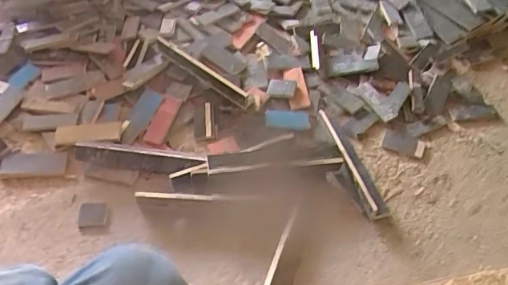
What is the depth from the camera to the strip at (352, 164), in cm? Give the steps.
Opposite edges: (318, 111), (382, 218)
Actual size across the line of sight ≈ 34.4 cm
Apparent size = √((382 − 318)² + (218 − 111)²) = 125 px
Focal length ≈ 500 px
Depth = focal length × actual size ÷ apparent size = 500 × 34.4 ÷ 125 = 137.6 cm
